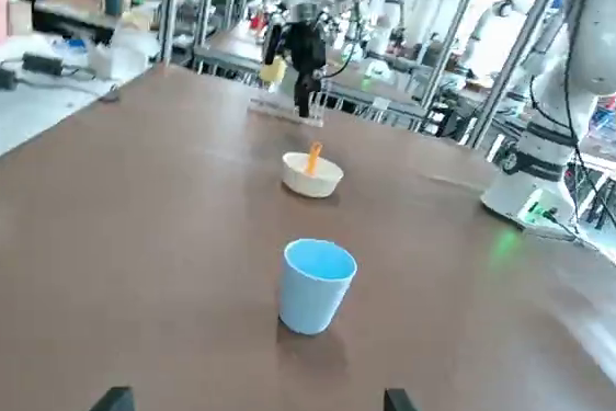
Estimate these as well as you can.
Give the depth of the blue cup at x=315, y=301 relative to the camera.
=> 43.6 centimeters
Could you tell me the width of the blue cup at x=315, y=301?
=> 6.6 centimeters
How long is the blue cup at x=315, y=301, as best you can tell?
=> 10.2 centimeters
